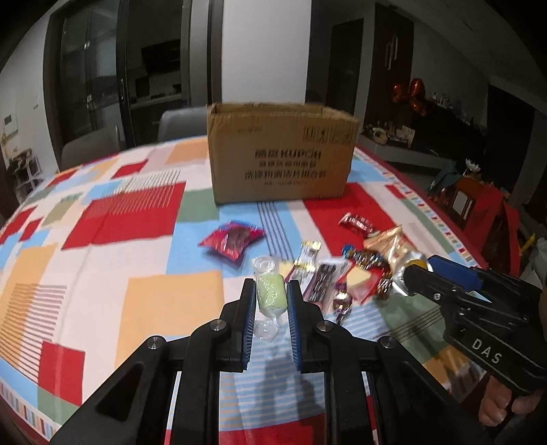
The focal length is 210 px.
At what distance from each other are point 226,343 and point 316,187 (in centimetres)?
31.7

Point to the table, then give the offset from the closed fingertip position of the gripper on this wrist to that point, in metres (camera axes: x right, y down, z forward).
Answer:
(102, 257), offset (-0.257, 0.003, 0.113)

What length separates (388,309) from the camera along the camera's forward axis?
0.678 feet

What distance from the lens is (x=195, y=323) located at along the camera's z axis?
0.626ft

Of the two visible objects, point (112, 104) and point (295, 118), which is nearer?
point (295, 118)

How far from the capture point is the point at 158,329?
180mm

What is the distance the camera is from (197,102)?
4.318 ft

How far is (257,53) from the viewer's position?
1013mm

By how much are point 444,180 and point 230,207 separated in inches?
25.75

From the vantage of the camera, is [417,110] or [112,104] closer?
[417,110]

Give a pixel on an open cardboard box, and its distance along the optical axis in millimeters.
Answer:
(280, 154), 297 millimeters

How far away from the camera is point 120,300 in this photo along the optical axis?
19.8 cm

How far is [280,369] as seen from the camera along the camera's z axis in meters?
0.16

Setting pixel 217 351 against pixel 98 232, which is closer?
pixel 217 351

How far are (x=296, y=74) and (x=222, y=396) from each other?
162.8 cm

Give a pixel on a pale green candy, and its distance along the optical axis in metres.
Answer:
(269, 291), 0.121 metres

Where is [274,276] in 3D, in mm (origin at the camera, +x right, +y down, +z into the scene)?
(2, 27, 128)

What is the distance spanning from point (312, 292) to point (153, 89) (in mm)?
4074

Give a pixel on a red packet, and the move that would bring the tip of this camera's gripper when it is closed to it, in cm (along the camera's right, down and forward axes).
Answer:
[232, 239], offset (-4.7, -2.6, 12.5)

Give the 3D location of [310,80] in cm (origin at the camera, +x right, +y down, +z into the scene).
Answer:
(68.6, -264.0, 292.1)

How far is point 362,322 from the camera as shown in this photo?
0.20m
